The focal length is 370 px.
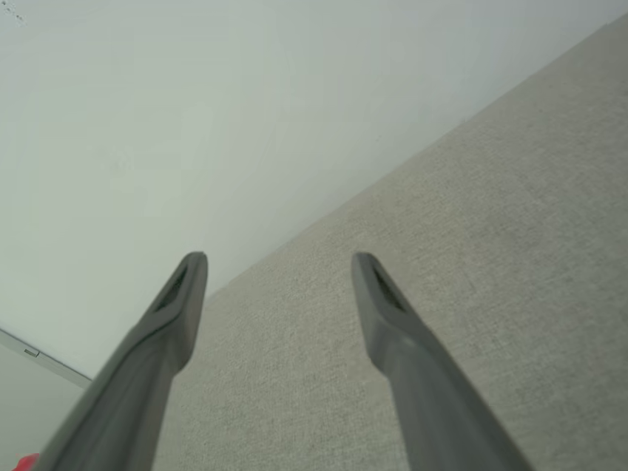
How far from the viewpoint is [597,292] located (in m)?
0.196

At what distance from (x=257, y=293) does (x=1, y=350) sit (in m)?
0.896

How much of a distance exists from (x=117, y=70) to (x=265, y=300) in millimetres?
444

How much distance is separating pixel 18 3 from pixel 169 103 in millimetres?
259

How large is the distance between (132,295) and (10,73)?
1.610 ft

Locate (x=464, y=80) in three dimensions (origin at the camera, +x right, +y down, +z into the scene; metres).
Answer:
(0.222, -0.230, 0.559)

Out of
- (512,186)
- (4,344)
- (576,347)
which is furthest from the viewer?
(4,344)

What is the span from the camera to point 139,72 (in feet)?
1.788

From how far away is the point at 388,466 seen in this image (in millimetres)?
199

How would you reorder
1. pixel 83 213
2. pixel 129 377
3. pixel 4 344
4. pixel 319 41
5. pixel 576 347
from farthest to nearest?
pixel 4 344 → pixel 83 213 → pixel 319 41 → pixel 576 347 → pixel 129 377

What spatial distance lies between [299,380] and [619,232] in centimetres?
22.5

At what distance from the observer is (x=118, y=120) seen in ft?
1.917

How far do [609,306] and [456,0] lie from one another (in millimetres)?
477

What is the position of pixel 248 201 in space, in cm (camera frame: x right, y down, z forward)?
(-12.2, -6.4, 66.6)

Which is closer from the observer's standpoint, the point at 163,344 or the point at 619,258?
the point at 163,344

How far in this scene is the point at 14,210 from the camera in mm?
676

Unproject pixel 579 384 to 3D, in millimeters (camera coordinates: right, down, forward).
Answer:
(122, 68, 173)

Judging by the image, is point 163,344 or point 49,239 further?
point 49,239

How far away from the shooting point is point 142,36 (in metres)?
0.519

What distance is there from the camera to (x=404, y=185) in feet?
1.294

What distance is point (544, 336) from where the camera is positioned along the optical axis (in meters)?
0.196

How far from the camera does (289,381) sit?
28.8 centimetres

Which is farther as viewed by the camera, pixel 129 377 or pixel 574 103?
pixel 574 103
